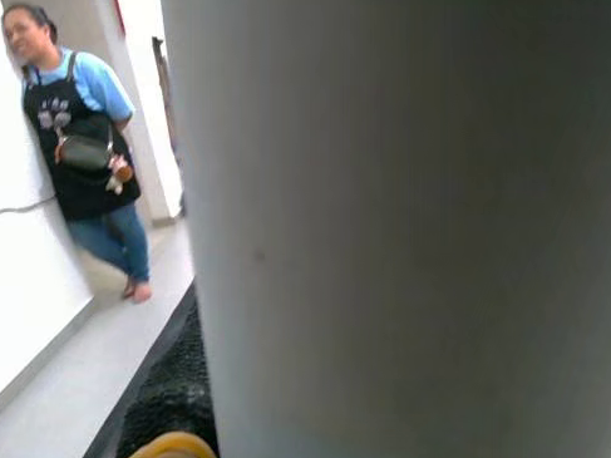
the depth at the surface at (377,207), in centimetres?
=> The camera is 4.8 centimetres from the surface at (377,207).
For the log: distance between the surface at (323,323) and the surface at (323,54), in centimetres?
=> Just about 2.7 centimetres.
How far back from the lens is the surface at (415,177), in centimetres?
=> Depth: 4.6 centimetres.
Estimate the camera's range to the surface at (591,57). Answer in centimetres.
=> Somewhere near 4.1 centimetres.
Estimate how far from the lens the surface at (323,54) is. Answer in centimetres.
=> Approximately 4.5 centimetres.
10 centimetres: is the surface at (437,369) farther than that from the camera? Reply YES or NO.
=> NO
